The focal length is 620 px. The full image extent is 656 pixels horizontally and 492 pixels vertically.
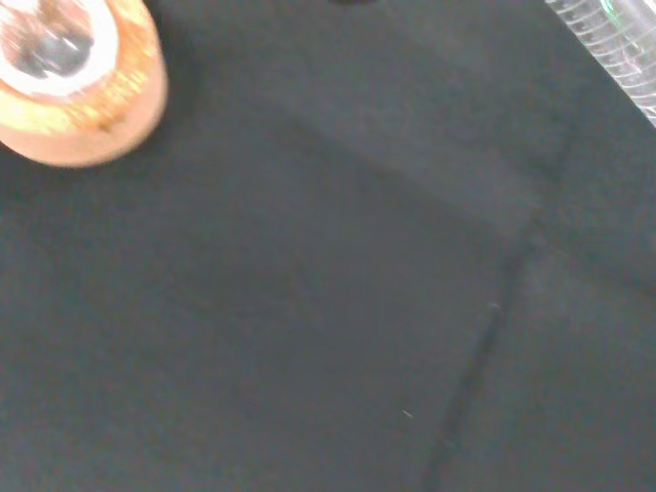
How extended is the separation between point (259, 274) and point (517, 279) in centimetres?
11.6

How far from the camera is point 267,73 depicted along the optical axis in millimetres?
298

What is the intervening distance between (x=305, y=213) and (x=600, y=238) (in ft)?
0.456

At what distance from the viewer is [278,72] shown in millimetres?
299

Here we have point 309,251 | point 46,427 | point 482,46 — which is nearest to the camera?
point 46,427

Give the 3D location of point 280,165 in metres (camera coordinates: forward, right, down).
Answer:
(0.285, -0.023, -0.037)

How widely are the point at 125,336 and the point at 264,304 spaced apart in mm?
57

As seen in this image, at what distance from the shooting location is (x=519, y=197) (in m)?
0.297

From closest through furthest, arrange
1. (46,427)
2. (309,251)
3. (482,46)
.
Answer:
(46,427) → (309,251) → (482,46)

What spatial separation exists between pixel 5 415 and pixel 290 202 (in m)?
0.141

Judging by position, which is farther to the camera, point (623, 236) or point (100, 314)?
point (623, 236)

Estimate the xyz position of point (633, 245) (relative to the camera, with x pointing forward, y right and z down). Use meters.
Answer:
(0.298, 0.143, -0.001)

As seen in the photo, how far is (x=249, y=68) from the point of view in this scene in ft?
0.974

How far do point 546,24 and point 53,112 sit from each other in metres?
0.243

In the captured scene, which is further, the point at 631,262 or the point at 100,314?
the point at 631,262

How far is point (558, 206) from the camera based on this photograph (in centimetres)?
29.8

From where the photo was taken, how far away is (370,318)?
0.886 feet

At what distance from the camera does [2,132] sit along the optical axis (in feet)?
0.822

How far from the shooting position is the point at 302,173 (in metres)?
0.285

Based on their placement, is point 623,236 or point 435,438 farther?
point 623,236

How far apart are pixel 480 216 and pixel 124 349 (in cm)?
16.6

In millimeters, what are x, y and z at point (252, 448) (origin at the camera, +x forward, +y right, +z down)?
(248, -31, 80)

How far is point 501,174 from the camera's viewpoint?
11.77 inches
